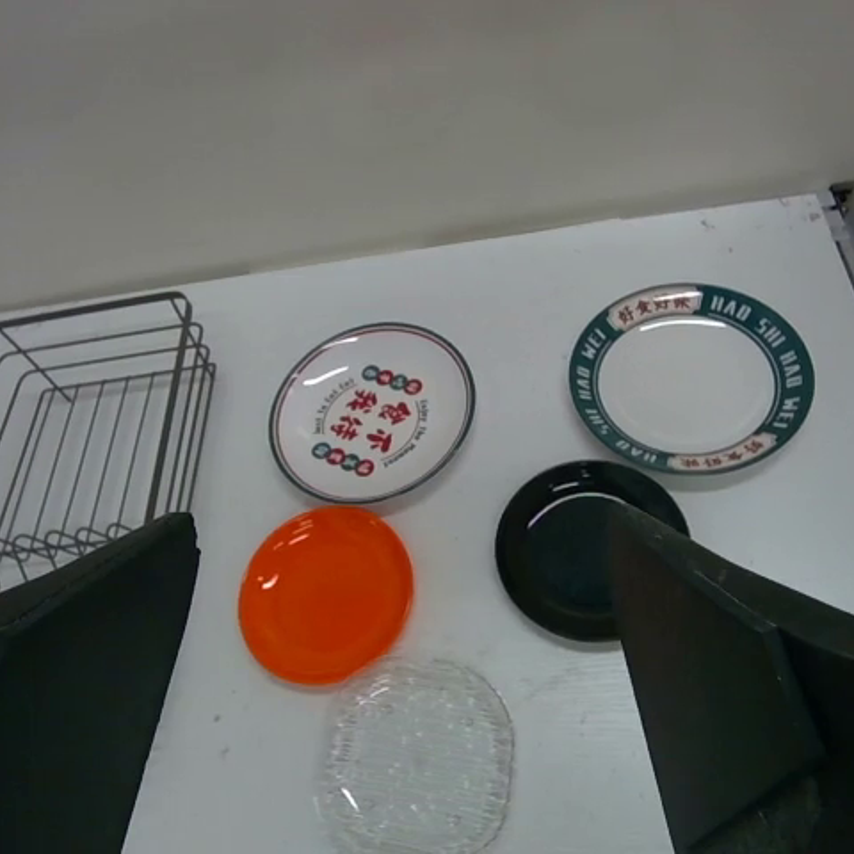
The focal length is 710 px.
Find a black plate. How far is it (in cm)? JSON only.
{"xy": [552, 541], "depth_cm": 56.9}
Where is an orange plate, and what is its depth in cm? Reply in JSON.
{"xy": [326, 586], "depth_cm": 59.4}
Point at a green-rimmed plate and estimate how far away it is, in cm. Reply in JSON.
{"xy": [691, 374], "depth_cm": 62.5}
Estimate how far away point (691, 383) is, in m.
0.620
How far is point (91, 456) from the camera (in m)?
0.728
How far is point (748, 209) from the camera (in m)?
0.708
